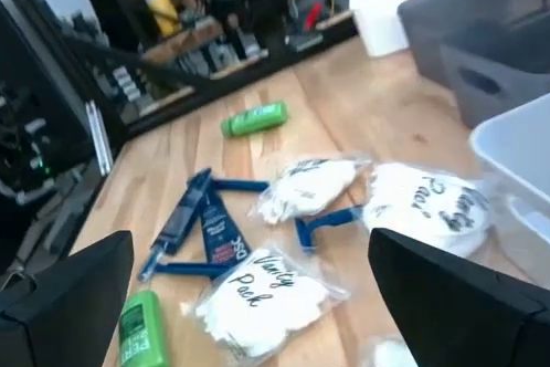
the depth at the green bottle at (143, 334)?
27.5 cm
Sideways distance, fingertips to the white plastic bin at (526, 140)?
right by 16.8 cm
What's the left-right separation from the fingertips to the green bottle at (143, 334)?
left by 7.5 cm
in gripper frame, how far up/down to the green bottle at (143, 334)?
down by 14.6 cm
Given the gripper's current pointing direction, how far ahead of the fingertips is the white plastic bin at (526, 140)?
11.4 cm
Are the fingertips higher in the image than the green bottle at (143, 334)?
yes
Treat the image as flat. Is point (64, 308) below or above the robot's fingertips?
below
